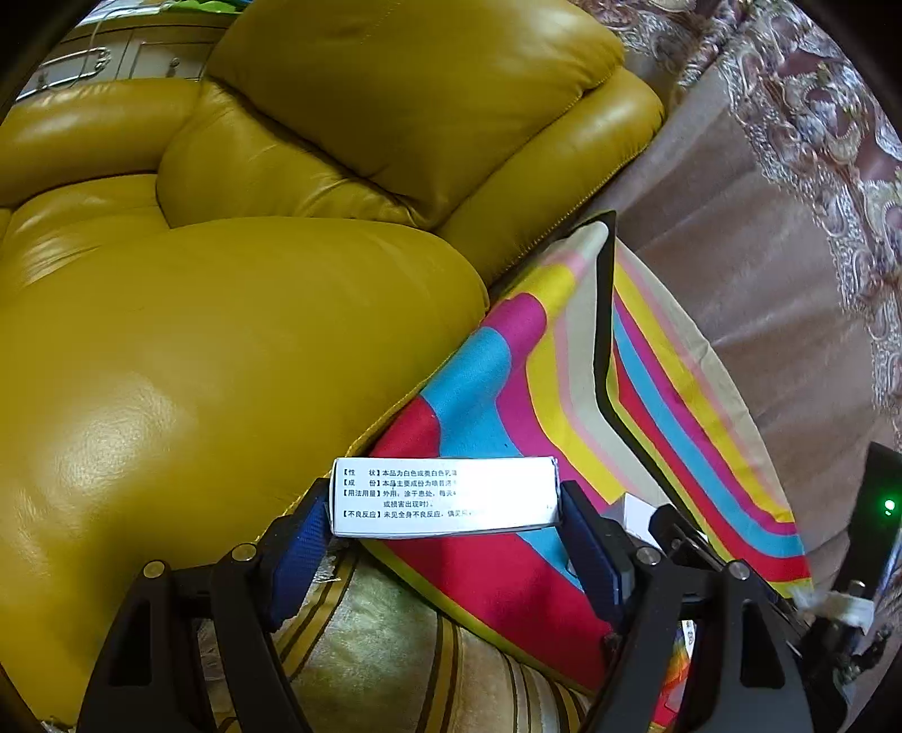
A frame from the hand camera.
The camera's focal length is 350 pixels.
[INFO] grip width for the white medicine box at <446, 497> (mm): 24
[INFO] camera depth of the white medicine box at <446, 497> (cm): 10
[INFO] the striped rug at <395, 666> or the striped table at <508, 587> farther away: striped table
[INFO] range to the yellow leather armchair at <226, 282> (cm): 14
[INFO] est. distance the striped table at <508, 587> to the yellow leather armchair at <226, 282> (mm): 228
